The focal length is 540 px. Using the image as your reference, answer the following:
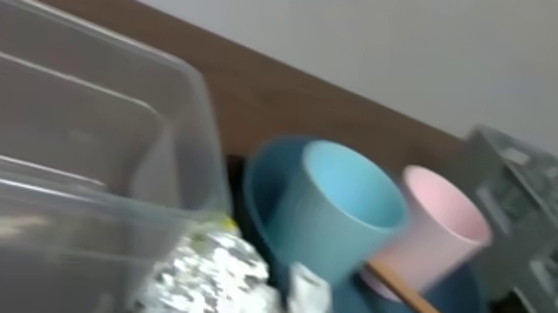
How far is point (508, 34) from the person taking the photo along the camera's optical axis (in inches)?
28.57

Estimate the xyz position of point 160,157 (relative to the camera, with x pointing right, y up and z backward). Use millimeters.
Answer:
(-65, -1, -312)

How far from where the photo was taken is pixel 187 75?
0.307 m

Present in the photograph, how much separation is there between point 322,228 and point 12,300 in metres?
0.155

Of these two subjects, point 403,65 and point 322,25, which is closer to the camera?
point 322,25

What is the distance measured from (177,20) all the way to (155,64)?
0.308m

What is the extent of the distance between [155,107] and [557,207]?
1.264ft

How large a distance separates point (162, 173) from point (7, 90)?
0.301ft

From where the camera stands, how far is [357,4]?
64.3cm

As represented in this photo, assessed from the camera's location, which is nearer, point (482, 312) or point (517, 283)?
point (482, 312)

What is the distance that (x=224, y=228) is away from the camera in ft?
0.993

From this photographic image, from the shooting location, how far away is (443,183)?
0.407 m

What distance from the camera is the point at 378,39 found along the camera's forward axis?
2.236 feet

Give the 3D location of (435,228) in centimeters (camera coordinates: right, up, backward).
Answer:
(10.5, -4.8, -35.2)

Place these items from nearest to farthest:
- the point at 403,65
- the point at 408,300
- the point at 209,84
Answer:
the point at 408,300, the point at 209,84, the point at 403,65

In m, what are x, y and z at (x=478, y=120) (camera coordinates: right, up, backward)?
(0.311, 0.056, -0.815)

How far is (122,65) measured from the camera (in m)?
0.307

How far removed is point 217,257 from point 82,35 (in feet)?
0.443

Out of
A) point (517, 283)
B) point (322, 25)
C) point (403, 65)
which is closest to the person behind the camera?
point (517, 283)

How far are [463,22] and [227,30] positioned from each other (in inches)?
12.24

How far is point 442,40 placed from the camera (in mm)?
705

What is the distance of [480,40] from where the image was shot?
28.34 inches

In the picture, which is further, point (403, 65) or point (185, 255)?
point (403, 65)
